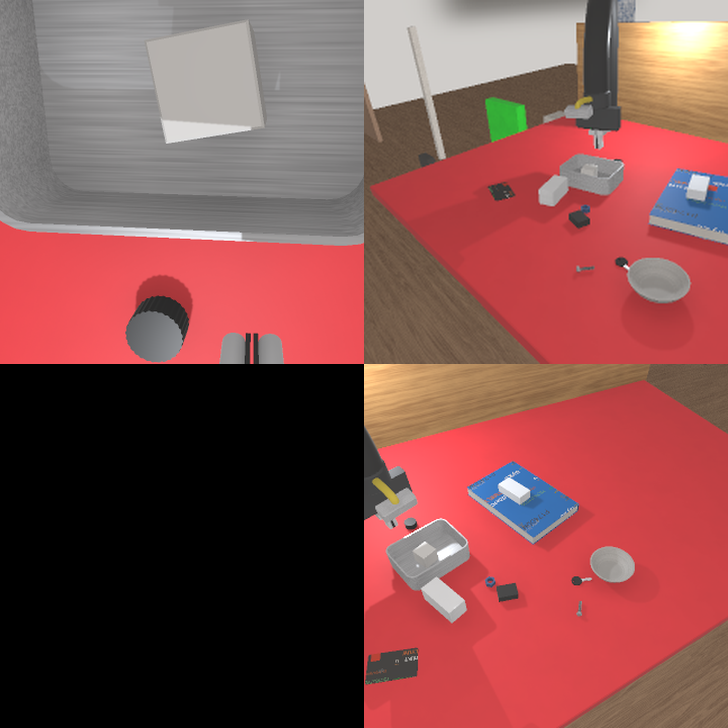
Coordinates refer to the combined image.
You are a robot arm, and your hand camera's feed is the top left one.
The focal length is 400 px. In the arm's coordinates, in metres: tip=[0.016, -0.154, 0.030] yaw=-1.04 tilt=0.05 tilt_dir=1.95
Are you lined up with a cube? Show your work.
Cube: at (207, 81)
Going straight down, the gripper lands at: (258, 282)
Error right in the picture ~ -0.015 m
Error up in the picture ~ 0.092 m
Picture right, in the arm's axes = (cos(yaw), sin(yaw)) = (cos(-1.04), sin(-1.04)) = (0.506, -0.862)
Picture up, in the arm's axes = (-sin(yaw), cos(yaw)) = (0.862, 0.506)
Move = error right * picture right + error up * picture up = -0.015 * (0.506, -0.862) + 0.092 * (0.862, 0.506) = (0.072, 0.059) m
Goal = tip + move = (0.016, -0.154) + (0.072, 0.059) = (0.088, -0.095) m
Distance to move = sqrt(0.072**2 + 0.059**2) = 0.093 m
Lined up (within 0.02 m)? 0.093 >= 0.02, so no
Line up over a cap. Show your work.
Cap: at (158, 328)
Going straight down, the gripper lands at: (258, 282)
Error right in the picture ~ -0.046 m
Error up in the picture ~ -0.018 m
Picture right, in the arm's axes = (cos(yaw), sin(yaw)) = (cos(-1.04), sin(-1.04)) = (0.506, -0.862)
Picture up, in the arm's axes = (-sin(yaw), cos(yaw)) = (0.862, 0.506)
Move = error right * picture right + error up * picture up = -0.046 * (0.506, -0.862) + (-0.018) * (0.862, 0.506) = (-0.039, 0.031) m
Goal = tip + move = (0.016, -0.154) + (-0.039, 0.031) = (-0.023, -0.123) m
Distance to move = sqrt((-0.039)**2 + 0.031**2) = 0.050 m
Lined up before moving (within 0.02 m)? 0.050 >= 0.02, so no
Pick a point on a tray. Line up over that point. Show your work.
Tray: at (109, 150)
Going straight down, the gripper lands at: (258, 282)
Error right in the picture ~ -0.066 m
Error up in the picture ~ 0.063 m
Picture right, in the arm's axes = (cos(yaw), sin(yaw)) = (cos(-1.04), sin(-1.04)) = (0.506, -0.862)
Picture up, in the arm's axes = (-sin(yaw), cos(yaw)) = (0.862, 0.506)
Move = error right * picture right + error up * picture up = -0.066 * (0.506, -0.862) + 0.063 * (0.862, 0.506) = (0.021, 0.089) m
Goal = tip + move = (0.016, -0.154) + (0.021, 0.089) = (0.037, -0.065) m
Distance to move = sqrt(0.021**2 + 0.089**2) = 0.091 m
Lined up before moving (within 0.02 m)? 0.091 >= 0.02, so no
